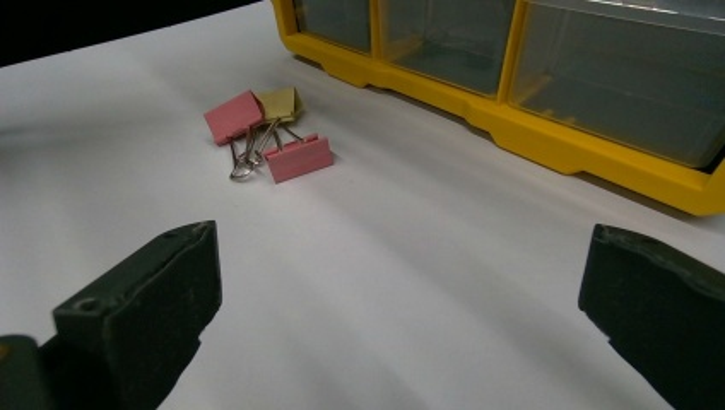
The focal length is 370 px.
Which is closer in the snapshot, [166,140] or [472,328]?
[472,328]

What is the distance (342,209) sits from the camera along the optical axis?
0.225 meters

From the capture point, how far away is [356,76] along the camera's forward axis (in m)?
0.335

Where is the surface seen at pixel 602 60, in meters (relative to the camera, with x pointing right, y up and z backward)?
(0.129, 0.077, -0.197)

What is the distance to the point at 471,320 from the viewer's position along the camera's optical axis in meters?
0.166

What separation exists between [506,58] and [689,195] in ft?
0.406

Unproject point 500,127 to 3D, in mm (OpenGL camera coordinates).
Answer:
(93, 52, -250)

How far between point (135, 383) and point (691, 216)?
0.846 ft

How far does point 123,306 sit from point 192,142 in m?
0.268

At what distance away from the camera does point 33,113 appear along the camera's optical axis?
13.97 inches

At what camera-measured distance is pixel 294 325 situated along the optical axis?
0.562 ft

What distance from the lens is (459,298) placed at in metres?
0.175

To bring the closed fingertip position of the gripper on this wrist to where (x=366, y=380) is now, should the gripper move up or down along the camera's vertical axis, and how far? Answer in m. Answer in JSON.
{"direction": "down", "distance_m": 0.065}

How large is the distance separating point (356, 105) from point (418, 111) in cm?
5.4

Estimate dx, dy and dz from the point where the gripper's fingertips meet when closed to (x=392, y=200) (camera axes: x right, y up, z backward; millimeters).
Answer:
(10, 9, -115)

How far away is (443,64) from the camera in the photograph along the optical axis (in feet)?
0.896

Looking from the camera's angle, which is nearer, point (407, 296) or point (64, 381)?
point (64, 381)

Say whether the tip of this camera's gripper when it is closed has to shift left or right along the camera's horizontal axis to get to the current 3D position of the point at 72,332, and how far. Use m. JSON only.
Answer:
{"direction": "left", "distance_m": 0.050}

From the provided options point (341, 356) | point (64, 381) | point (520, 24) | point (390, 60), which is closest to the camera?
point (64, 381)

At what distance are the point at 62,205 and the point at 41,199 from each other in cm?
2.2

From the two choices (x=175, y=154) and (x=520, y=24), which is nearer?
(x=520, y=24)

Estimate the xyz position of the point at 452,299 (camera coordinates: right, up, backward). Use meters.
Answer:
(0.043, -0.045, -0.175)

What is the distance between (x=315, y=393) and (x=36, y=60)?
560 mm

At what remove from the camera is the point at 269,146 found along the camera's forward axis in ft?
0.911

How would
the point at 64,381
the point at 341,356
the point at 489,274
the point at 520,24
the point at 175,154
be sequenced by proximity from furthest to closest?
the point at 175,154 > the point at 520,24 > the point at 489,274 > the point at 341,356 > the point at 64,381

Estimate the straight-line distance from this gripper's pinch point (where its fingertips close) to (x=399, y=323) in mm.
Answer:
73

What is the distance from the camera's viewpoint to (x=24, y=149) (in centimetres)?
30.8
